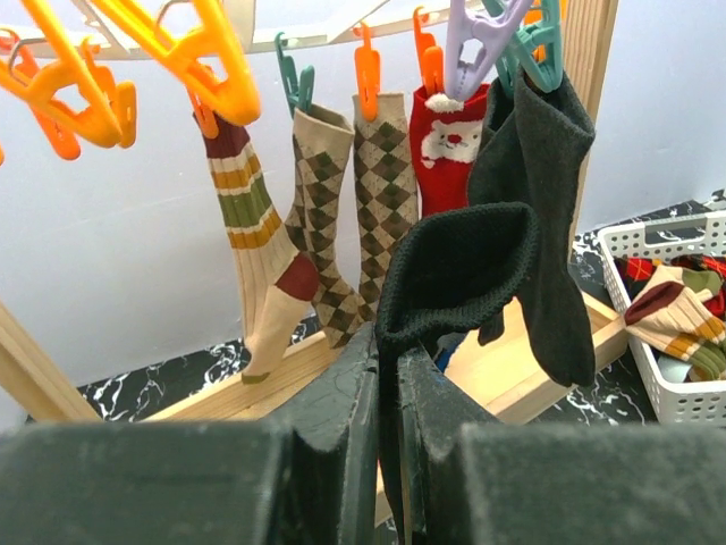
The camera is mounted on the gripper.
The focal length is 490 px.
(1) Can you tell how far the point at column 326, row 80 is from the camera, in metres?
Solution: Its depth is about 0.587 m.
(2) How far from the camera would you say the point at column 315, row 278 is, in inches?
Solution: I'd estimate 20.5 in.
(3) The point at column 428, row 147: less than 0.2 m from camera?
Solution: nope
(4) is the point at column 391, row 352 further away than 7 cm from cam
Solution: yep
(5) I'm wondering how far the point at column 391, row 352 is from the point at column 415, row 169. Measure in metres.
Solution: They're about 0.340 m apart.
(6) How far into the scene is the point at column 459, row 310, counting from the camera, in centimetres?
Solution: Estimated at 13.8 cm.
